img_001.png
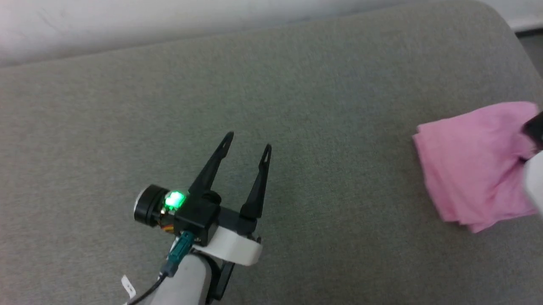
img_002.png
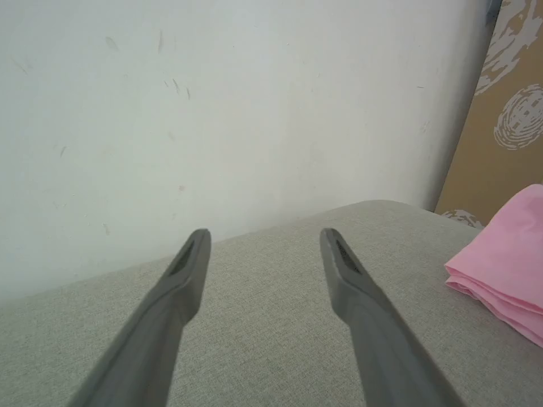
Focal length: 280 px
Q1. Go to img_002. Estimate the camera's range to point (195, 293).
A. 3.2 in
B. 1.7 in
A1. A.

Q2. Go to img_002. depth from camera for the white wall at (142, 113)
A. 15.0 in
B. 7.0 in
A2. A.

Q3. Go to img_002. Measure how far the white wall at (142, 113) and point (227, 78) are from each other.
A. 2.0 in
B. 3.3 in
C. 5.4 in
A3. C.

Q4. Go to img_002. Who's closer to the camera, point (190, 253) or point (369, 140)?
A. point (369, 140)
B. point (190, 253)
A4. B.

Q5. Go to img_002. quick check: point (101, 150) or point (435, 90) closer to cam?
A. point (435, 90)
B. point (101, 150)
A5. B.

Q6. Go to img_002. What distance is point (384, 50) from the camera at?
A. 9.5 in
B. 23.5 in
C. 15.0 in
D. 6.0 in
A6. B.

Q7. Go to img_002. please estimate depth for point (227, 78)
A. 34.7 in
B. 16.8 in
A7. B.

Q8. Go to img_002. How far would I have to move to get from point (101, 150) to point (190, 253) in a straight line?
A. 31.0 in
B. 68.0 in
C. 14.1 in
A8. C.

